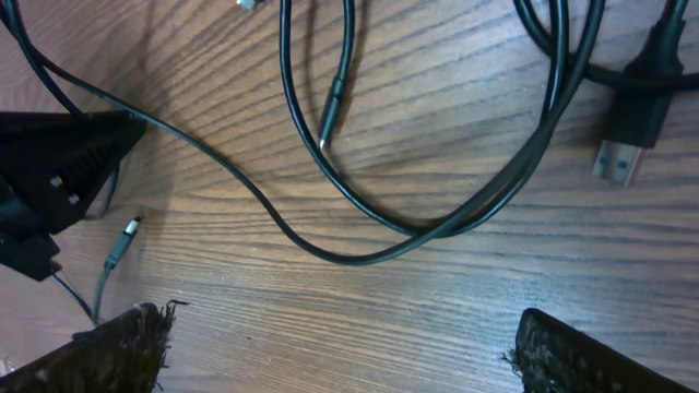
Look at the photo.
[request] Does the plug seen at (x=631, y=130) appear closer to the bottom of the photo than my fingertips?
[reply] No.
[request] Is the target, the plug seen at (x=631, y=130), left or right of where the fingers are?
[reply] I'd say right.
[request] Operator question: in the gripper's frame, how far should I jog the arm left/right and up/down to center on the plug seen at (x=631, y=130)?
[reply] It's 0.095 m to the right and 0.042 m up in the gripper's frame.
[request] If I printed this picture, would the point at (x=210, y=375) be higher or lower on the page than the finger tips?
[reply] In the picture, the point at (x=210, y=375) appears lower than the finger tips.
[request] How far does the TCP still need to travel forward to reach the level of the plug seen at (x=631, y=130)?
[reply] About 0.044 m along the axis.
